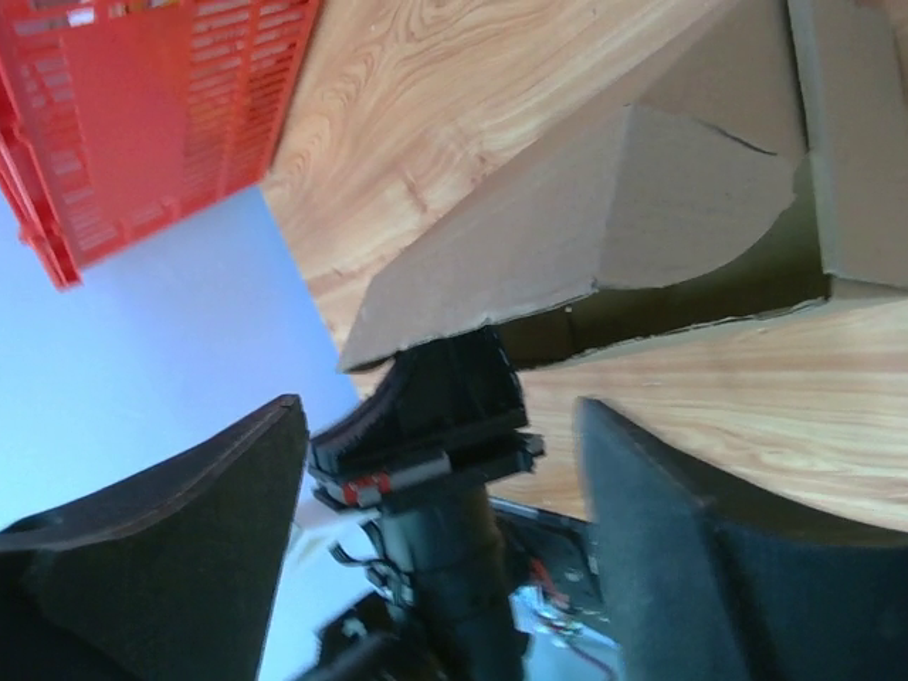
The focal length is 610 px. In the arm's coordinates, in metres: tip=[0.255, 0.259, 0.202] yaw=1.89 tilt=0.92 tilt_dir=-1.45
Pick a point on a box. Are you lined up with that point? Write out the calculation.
Box: pixel (693, 219)
Spot straight below the gripper: (817, 182)
Offset right in the image ~ 0.025 m (measured parallel to the ground, though from here the point appears left of the landing spot)
Offset up in the image ~ 0.045 m (measured parallel to the ground, though from here the point appears below the landing spot)
Image right, in the arm's axes = (cos(yaw), sin(yaw)) = (cos(1.89), sin(1.89)) = (-0.314, 0.949)
Image up, in the arm's axes = (-sin(yaw), cos(yaw)) = (-0.949, -0.314)
Move = offset right * image right + offset up * image up = 0.025 * (-0.314, 0.949) + 0.045 * (-0.949, -0.314) = (-0.051, 0.010) m
Goal = tip + move = (0.255, 0.259) + (-0.051, 0.010) = (0.204, 0.269) m
Length of the move = sqrt((-0.051)**2 + 0.010**2) = 0.052 m
Lined up (within 0.02 m)? 0.052 >= 0.02, so no
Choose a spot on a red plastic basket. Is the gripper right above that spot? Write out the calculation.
Red plastic basket: pixel (119, 98)
Spot straight below the gripper: (817, 182)
Offset right in the image ~ -0.362 m
Offset up in the image ~ -0.027 m (measured parallel to the ground, though from here the point appears above the landing spot)
Image right, in the arm's axes = (cos(yaw), sin(yaw)) = (cos(1.89), sin(1.89)) = (-0.314, 0.949)
Image up, in the arm's axes = (-sin(yaw), cos(yaw)) = (-0.949, -0.314)
Move = offset right * image right + offset up * image up = -0.362 * (-0.314, 0.949) + (-0.027) * (-0.949, -0.314) = (0.139, -0.335) m
Goal = tip + move = (0.255, 0.259) + (0.139, -0.335) = (0.394, -0.076) m
Length of the move = sqrt(0.139**2 + (-0.335)**2) = 0.363 m
Lined up (within 0.02 m)? 0.363 >= 0.02, so no
